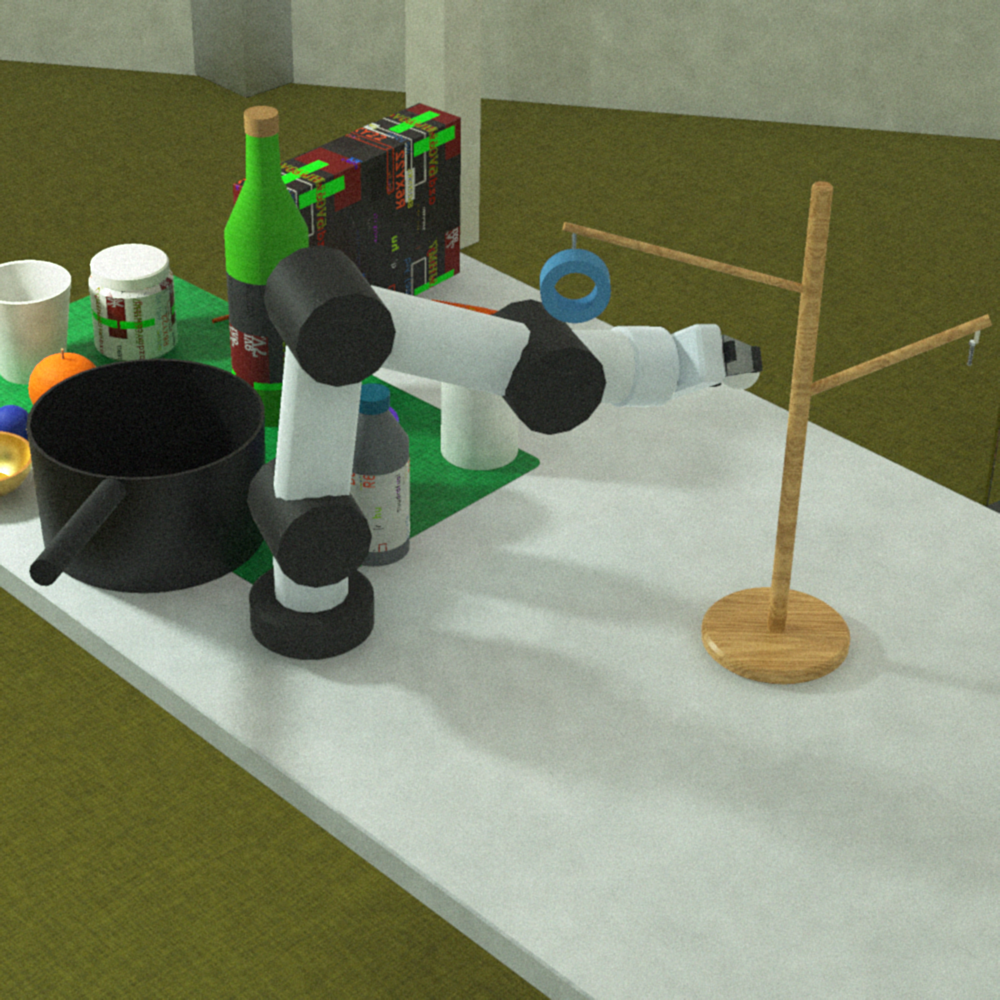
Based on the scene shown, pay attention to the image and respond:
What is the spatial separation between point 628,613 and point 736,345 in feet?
0.790

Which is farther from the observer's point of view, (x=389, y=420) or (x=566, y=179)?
(x=566, y=179)

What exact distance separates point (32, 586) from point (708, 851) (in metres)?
0.632

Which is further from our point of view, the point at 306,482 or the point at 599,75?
the point at 599,75

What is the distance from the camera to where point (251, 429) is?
6.361ft

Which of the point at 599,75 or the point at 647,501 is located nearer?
the point at 647,501

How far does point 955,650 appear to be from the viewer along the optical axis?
1810 mm

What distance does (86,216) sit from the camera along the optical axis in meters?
4.500

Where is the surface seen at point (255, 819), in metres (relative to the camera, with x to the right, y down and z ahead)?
(-0.327, 0.428, 2.965)

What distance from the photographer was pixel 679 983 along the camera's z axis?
148.9cm

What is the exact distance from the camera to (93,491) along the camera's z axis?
71.02 inches

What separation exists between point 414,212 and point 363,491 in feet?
1.628

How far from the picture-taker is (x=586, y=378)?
172.8cm

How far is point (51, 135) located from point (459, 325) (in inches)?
131.74

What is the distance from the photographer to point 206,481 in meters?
1.816

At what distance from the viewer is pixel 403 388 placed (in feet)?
7.061

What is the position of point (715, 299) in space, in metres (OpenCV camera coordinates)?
(0.413, -0.384, 4.243)
